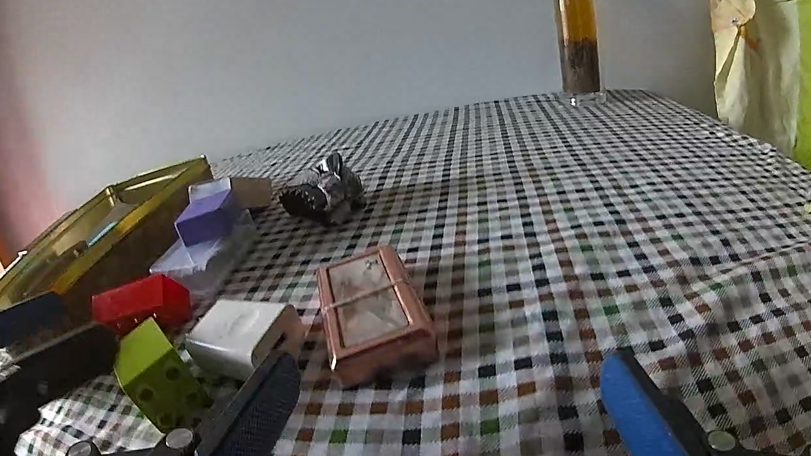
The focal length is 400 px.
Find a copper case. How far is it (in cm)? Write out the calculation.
Position in the image: (376, 316)
Edges: (325, 331), (418, 295)
Size in pixels = √((418 − 325)² + (331 − 295)²) = 100 px
Actual size ≈ 4.0 cm
Depth = focal length × actual size ÷ size in pixels = 400 × 4.0 ÷ 100 = 16.0 cm
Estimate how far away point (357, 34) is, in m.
0.483
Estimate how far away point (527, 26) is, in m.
0.482
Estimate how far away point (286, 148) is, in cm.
49.9
